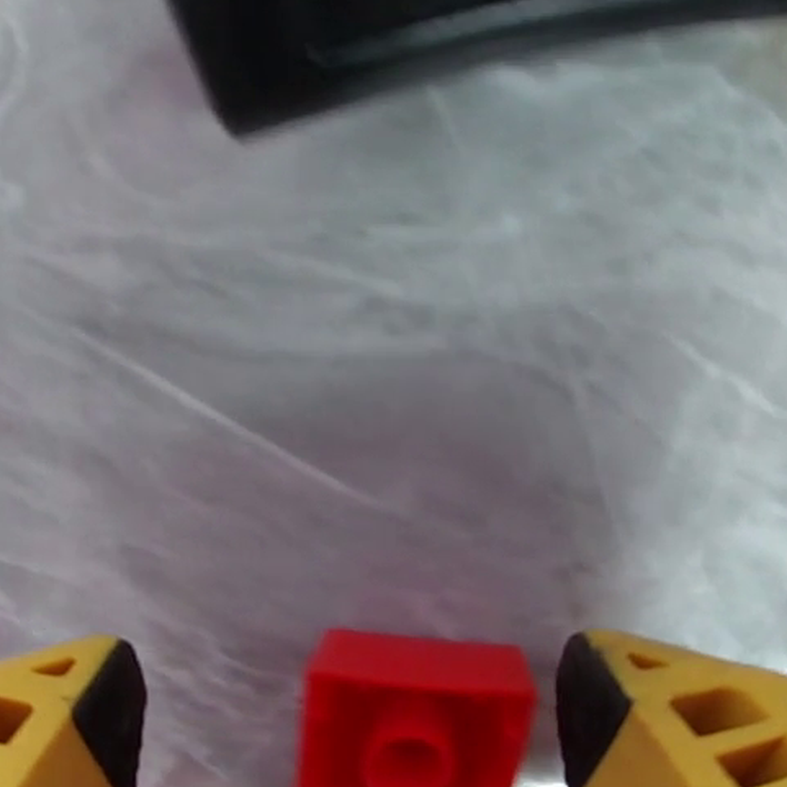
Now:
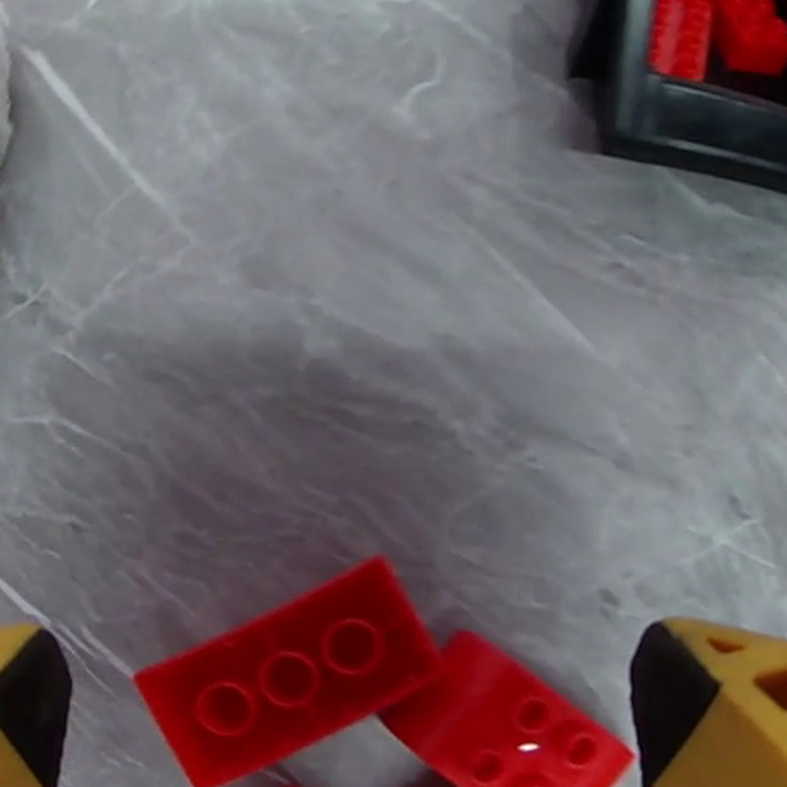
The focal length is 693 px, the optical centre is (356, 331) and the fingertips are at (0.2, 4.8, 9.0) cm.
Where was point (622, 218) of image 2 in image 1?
[364, 197]
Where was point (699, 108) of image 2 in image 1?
out of view
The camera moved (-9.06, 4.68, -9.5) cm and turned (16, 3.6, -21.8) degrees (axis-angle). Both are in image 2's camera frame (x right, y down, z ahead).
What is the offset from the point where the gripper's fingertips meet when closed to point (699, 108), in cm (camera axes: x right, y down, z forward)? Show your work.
Match in image 1: out of view, so can't triangulate
Depth: about 18.2 cm
Right of the camera: about 10.5 cm
Down from the camera: about -6.8 cm
From the fingertips = (right, down, depth) - fingertips = (10.5, -6.8, 18.2) - (0.2, 4.8, 9.0) = (10.3, -11.6, 9.2) cm
If I closed now, would that point be between the fingertips? no
